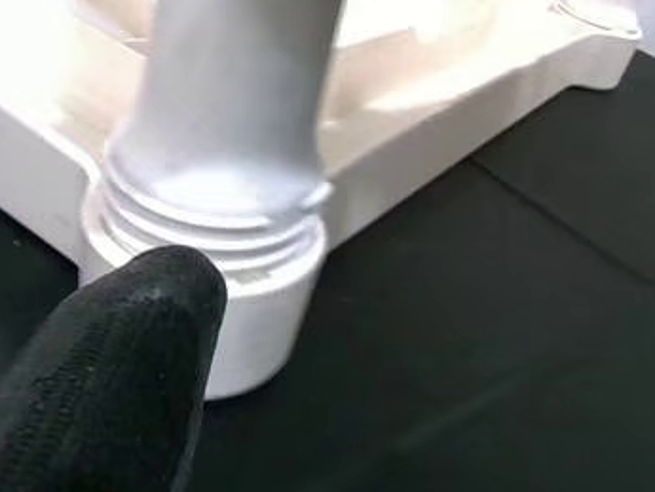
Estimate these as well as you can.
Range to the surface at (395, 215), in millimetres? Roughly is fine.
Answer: 277 mm
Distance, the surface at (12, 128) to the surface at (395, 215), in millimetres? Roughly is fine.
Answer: 128 mm
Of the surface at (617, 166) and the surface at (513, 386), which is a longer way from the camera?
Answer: the surface at (617, 166)
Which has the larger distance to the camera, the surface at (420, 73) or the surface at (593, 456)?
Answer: the surface at (420, 73)
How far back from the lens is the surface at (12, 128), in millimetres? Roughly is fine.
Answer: 209 mm
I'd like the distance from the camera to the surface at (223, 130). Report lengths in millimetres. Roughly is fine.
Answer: 162 mm
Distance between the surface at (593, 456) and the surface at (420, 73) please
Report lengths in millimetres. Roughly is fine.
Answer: 154 mm
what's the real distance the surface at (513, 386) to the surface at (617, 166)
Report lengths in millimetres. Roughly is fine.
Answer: 187 mm
